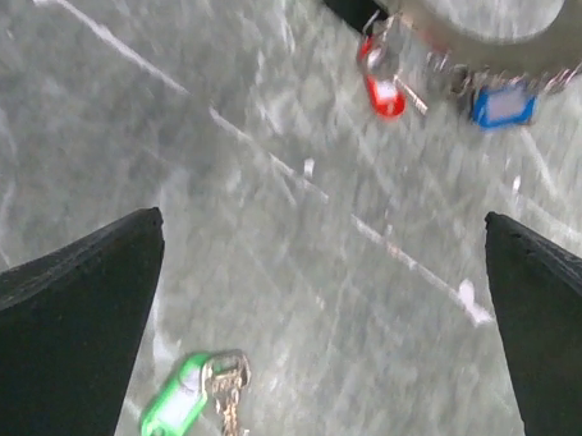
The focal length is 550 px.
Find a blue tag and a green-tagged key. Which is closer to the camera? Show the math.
Blue tag: at (503, 108), depth ≈ 34.1 cm
Green-tagged key: at (172, 414), depth ≈ 27.0 cm
Comparison: 27.0 < 34.1
Answer: green-tagged key
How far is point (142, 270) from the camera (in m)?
0.135
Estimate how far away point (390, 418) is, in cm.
31.4
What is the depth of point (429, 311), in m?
0.330
